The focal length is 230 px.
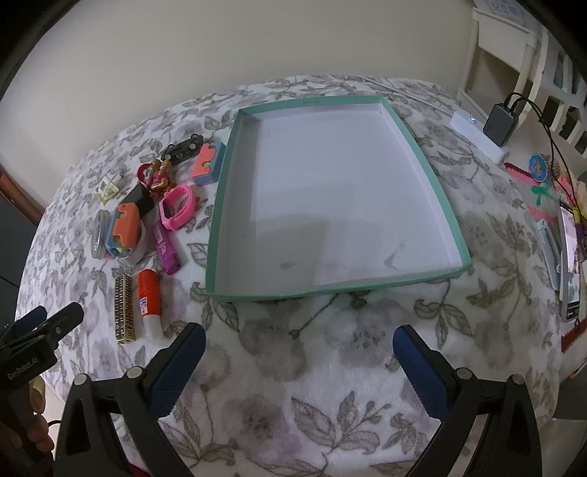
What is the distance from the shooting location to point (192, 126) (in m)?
0.34

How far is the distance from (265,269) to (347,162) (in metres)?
0.16

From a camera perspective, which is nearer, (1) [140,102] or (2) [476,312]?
(2) [476,312]

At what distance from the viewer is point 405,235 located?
0.664ft

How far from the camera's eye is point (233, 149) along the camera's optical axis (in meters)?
0.26

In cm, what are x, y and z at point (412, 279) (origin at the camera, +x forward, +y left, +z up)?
(17.0, -9.5, -1.7)

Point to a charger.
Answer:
(502, 124)

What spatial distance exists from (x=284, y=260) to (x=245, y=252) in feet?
0.13

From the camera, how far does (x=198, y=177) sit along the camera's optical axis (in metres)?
0.25

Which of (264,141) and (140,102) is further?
(140,102)

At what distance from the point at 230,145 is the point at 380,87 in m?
0.33

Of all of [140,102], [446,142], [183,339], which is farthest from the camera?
[140,102]

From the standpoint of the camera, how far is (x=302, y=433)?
0.470ft

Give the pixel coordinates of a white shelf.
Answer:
(514, 48)

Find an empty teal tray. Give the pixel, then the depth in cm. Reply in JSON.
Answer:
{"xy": [451, 220], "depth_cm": 17.9}

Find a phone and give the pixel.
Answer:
(571, 264)

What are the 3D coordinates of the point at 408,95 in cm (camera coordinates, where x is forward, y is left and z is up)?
(32.0, -21.9, 32.2)

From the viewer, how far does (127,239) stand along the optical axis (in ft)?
0.66

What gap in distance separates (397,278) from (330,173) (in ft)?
0.45

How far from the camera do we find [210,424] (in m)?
0.15

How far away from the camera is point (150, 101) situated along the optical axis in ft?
1.32
